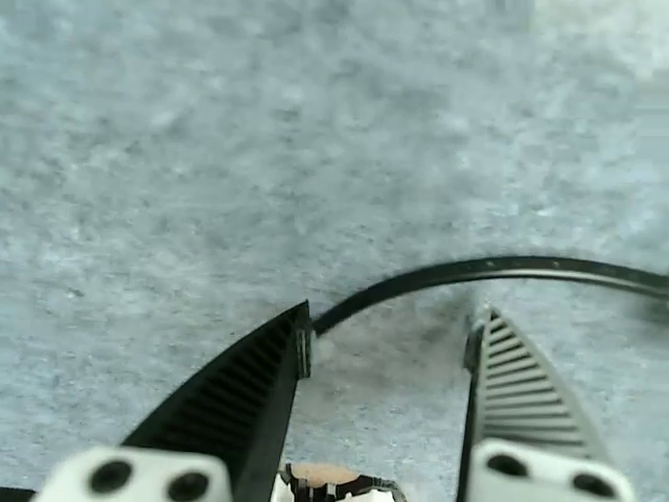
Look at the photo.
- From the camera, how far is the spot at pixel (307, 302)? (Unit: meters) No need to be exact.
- ~0.13 meters
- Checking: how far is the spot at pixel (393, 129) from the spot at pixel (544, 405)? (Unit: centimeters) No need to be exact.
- ~6 centimeters
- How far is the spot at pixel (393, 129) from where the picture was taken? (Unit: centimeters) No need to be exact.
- ~9 centimeters
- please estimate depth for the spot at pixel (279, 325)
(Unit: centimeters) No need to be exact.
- ~12 centimeters
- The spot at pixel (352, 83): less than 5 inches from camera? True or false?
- True
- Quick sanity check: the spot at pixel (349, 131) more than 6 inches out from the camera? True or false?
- False
